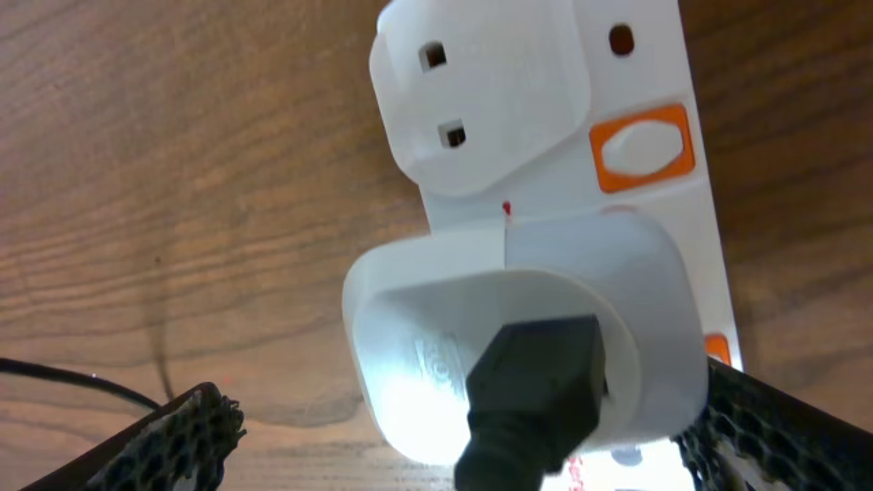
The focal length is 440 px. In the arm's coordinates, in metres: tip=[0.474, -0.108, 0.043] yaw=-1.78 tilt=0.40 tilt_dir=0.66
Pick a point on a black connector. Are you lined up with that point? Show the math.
Black connector: at (535, 381)
Going straight down, the gripper lands at: (431, 405)
Gap right in the picture ≈ 0.023 m
Gap up in the picture ≈ 0.024 m
Picture right, in the arm's axes = (cos(yaw), sin(yaw)) = (cos(-1.78), sin(-1.78)) = (-0.208, -0.978)
Picture up, in the arm's axes = (-sin(yaw), cos(yaw)) = (0.978, -0.208)
Move = gap right × picture right + gap up × picture up = 0.023 × (-0.208, -0.978) + 0.024 × (0.978, -0.208) = (0.019, -0.027) m
Target = tip + move = (0.474, -0.108) + (0.019, -0.027) = (0.493, -0.135) m
Distance to move = √(0.019² + (-0.027)²) = 0.033 m
Lined up (within 0.02 m)? 0.033 ≥ 0.02, so no
